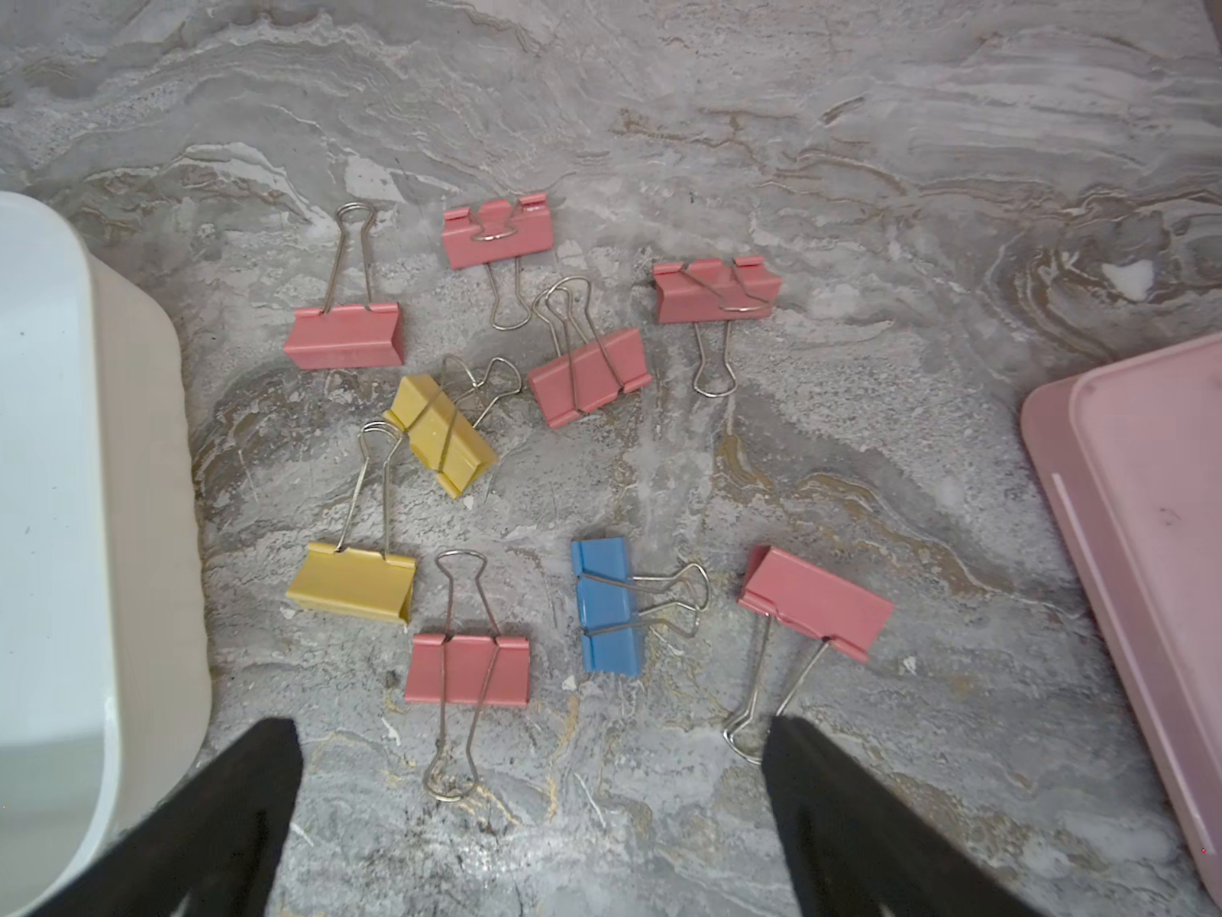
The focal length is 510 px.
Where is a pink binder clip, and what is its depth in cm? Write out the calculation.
Position in the image: (338, 335)
Opposite edges: (336, 211), (344, 367)
Apparent size = sqrt((344 - 336)^2 + (367 - 211)^2) = 156 px
True size ≈ 7.9 cm
Depth = focal length * true size / apparent size = 510 * 7.9 / 156 = 25.8 cm
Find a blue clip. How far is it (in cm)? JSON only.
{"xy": [613, 651], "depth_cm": 21.1}
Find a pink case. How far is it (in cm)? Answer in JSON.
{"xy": [1142, 488], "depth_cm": 19.4}
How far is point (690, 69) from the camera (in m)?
0.261
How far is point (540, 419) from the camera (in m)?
0.242
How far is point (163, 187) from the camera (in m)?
0.270
